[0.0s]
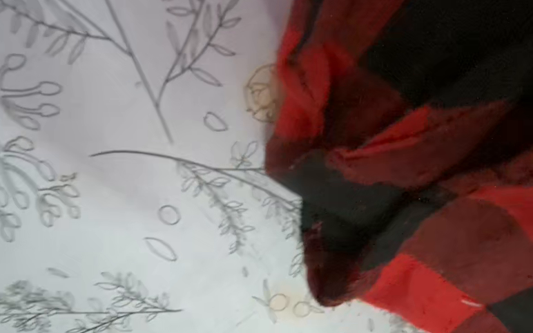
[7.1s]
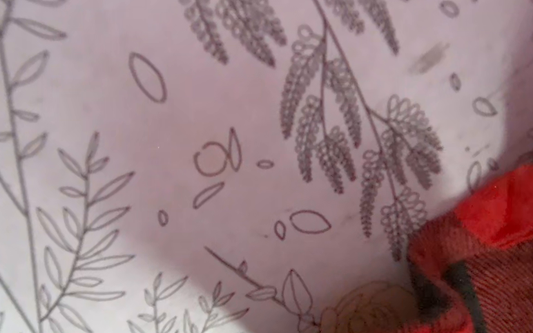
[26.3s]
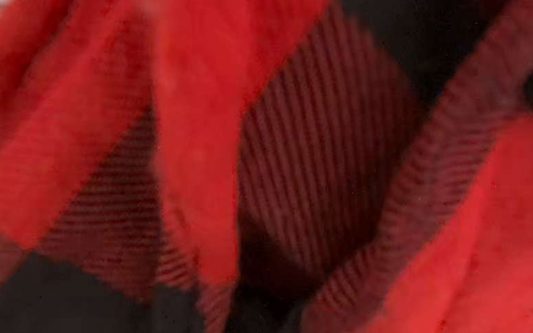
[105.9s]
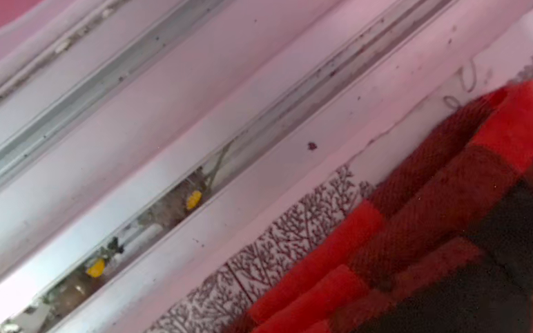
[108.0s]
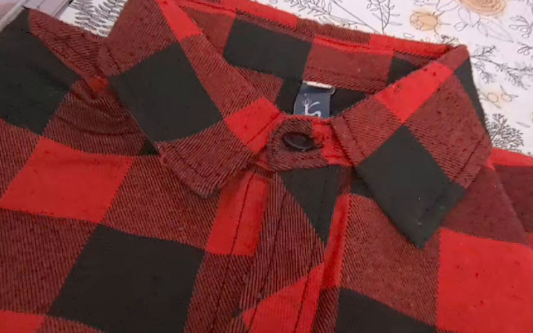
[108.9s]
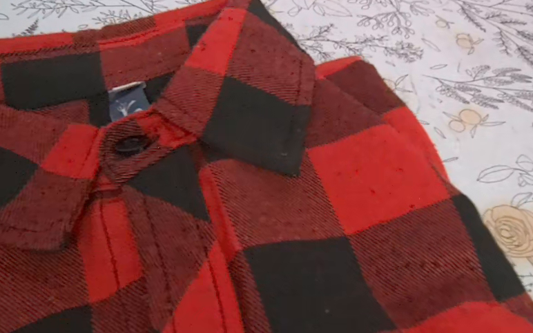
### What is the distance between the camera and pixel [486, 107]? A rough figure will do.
238 mm

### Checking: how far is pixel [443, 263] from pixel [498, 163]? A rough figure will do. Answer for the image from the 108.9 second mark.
80 mm

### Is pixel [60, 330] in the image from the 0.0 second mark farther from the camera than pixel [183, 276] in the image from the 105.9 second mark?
Yes

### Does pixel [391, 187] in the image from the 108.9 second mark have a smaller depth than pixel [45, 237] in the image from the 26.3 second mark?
No

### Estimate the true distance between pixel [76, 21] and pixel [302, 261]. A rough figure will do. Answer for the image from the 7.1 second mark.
57 mm

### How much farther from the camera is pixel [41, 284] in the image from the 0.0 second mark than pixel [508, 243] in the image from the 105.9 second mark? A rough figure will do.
55 mm

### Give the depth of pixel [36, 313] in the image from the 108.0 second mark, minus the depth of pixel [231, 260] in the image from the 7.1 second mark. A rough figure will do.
55 mm

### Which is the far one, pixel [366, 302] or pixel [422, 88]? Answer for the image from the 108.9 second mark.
Pixel [422, 88]

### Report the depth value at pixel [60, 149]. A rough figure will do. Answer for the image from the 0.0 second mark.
131 mm

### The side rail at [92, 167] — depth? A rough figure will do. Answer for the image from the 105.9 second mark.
112 mm

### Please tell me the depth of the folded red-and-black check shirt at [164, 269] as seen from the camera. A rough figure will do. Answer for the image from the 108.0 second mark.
159 mm

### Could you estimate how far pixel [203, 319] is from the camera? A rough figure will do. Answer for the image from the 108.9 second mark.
145 mm

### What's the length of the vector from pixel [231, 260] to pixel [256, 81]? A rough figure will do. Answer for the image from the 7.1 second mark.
34 mm

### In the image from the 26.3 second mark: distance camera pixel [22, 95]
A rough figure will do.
61 mm

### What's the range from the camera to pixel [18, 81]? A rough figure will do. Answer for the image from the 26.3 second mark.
61 mm

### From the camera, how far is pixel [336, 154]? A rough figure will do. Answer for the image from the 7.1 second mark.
87 mm

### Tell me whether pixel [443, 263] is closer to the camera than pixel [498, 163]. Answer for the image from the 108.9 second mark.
Yes

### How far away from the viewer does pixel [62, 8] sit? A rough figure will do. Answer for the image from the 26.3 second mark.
60 mm

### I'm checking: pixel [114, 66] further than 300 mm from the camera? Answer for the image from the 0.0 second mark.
No

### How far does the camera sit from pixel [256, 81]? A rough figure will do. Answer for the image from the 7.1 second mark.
79 mm

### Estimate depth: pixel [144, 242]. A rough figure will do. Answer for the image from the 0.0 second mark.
143 mm

